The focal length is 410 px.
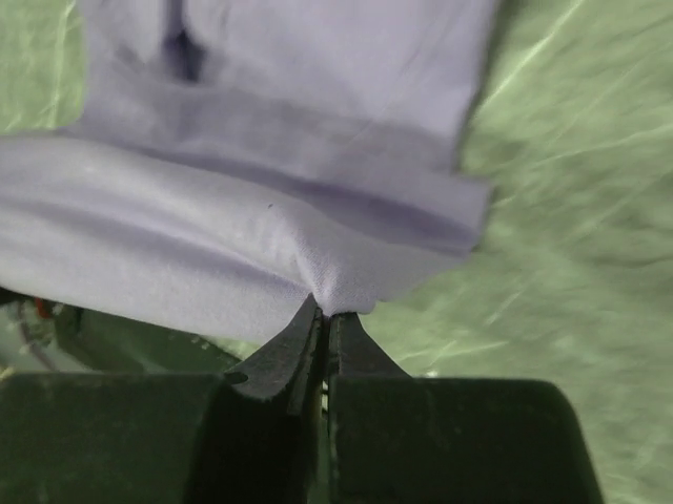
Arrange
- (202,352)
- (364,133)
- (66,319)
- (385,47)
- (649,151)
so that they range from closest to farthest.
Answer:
(649,151), (385,47), (364,133), (202,352), (66,319)

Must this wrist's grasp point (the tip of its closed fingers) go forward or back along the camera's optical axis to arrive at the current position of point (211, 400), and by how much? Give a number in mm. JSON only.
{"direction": "back", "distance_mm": 116}

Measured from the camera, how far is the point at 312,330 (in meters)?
0.104

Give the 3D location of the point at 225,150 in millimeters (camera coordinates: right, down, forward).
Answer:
(-73, -61, 252)

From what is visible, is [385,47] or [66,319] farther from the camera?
[66,319]

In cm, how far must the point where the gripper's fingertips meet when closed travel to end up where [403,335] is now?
12.1

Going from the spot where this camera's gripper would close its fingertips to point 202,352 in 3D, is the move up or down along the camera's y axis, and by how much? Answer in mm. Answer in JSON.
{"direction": "down", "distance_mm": 69}

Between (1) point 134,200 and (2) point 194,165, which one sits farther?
(2) point 194,165

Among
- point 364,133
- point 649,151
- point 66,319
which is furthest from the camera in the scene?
point 66,319

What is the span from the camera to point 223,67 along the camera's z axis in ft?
0.796

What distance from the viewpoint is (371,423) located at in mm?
31

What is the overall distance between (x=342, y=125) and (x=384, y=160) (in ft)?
0.099

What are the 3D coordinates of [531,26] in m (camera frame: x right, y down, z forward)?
(0.081, -0.097, 0.177)

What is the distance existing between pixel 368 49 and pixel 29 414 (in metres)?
0.206

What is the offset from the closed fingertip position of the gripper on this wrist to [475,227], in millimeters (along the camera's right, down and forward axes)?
(73, -30, 64)

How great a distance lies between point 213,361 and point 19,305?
29.8 cm

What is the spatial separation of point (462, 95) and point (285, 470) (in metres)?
0.182

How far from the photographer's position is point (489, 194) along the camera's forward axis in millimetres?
208

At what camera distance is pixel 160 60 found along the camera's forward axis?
0.255 m

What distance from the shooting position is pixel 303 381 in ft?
0.244

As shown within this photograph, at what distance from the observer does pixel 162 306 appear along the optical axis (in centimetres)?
22.7

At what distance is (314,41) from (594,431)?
10.08 inches

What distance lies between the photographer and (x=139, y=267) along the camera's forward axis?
228 mm

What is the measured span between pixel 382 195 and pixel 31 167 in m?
0.209

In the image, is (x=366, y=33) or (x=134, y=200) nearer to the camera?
(x=366, y=33)

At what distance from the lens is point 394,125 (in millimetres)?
213

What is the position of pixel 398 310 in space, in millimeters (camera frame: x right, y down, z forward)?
(32, 37, 254)
